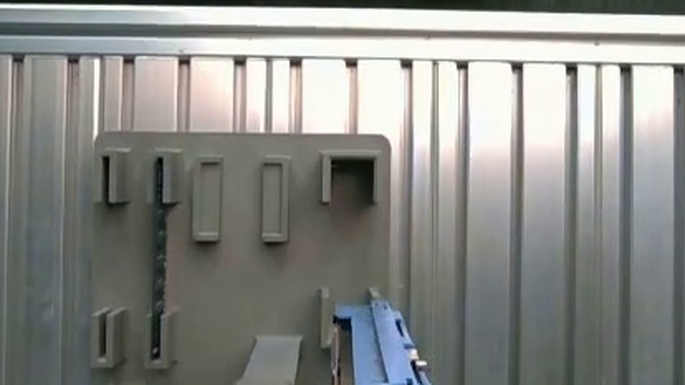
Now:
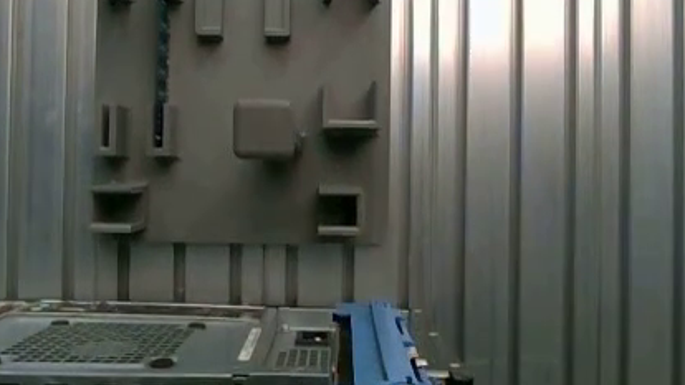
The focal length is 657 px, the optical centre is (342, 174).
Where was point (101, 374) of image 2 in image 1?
out of view
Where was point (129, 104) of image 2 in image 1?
[127, 306]
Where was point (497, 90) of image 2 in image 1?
[496, 283]
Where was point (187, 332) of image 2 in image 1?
out of view
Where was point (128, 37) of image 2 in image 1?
[125, 235]
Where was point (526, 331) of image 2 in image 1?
out of view
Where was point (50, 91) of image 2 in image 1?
[47, 287]
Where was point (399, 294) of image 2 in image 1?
out of view
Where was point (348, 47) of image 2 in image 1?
[347, 244]
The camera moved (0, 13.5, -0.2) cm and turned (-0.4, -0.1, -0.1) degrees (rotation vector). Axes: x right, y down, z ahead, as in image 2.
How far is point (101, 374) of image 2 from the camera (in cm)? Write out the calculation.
In image 1: out of view, so can't triangulate
Depth: about 29.1 cm
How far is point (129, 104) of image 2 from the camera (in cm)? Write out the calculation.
In image 1: (127, 306)
Lens distortion: small
Without the rotation = (127, 306) rotated by (0.4, 0.1, 0.1) degrees = (128, 301)
Parallax in y = 301 - 104 = 197 px
Pixels from centre = 301 - 174 = 127 px
Depth = (focal length * move down - pixels from centre * move ahead) / parallax = (657 * 13.5 - 127 * (-0.2)) / 197 = (8869.5 - (-25.4)) / 197 = 8894.9 / 197 = 45.2 cm
